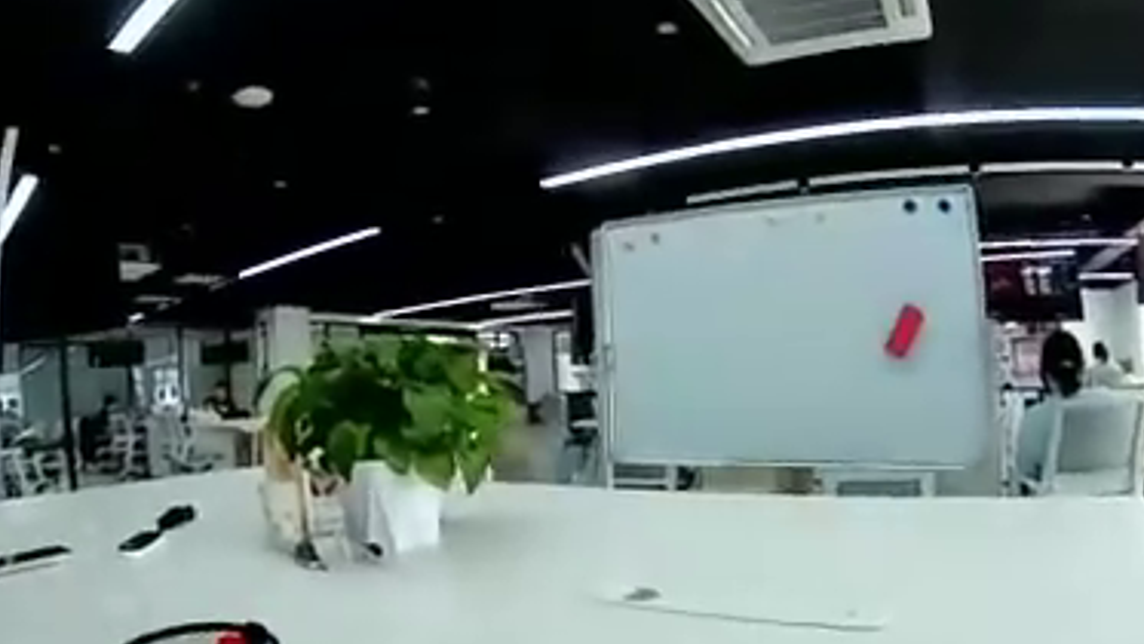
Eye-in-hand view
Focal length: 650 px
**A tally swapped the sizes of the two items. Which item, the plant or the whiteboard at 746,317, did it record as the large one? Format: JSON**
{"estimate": "the plant"}

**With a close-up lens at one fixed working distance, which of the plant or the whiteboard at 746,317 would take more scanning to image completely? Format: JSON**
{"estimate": "the whiteboard"}

